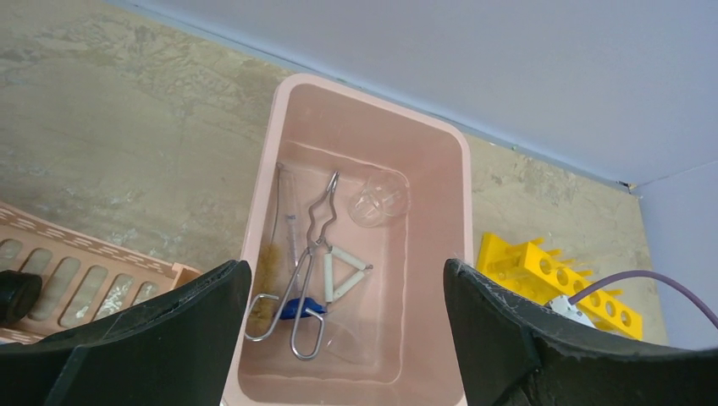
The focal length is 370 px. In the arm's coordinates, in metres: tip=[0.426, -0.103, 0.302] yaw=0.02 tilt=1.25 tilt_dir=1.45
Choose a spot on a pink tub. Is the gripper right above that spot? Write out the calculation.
Pink tub: pixel (337, 130)
Where the gripper would land: (253, 319)
Offset right in the picture ≈ 0.060 m
Offset up in the picture ≈ 0.200 m
Picture right, in the arm's axes = (cos(yaw), sin(yaw)) = (cos(0.02), sin(0.02)) = (1.000, 0.020)
Picture up, in the arm's axes = (-sin(yaw), cos(yaw)) = (-0.020, 1.000)
Move = offset right × picture right + offset up × picture up = 0.060 × (1.000, 0.020) + 0.200 × (-0.020, 1.000) = (0.056, 0.201) m
Target = tip + move = (0.426, -0.103) + (0.056, 0.201) = (0.482, 0.098) m
Length of the move = √(0.056² + 0.201²) = 0.209 m
Lined up (within 0.02 m)? 0.209 ≥ 0.02, so no
